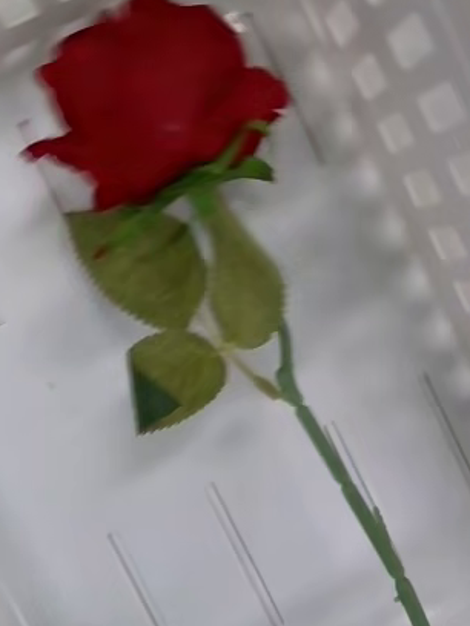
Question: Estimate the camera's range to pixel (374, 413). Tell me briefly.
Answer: About 27 centimeters from the camera.

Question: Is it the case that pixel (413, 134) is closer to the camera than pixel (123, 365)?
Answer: yes

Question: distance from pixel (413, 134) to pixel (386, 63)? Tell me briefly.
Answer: Roughly 3 centimeters.

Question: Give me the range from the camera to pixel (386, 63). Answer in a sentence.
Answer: It's 22 centimeters away.

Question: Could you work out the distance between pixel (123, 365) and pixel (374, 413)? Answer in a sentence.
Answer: That's roughly 11 centimeters.

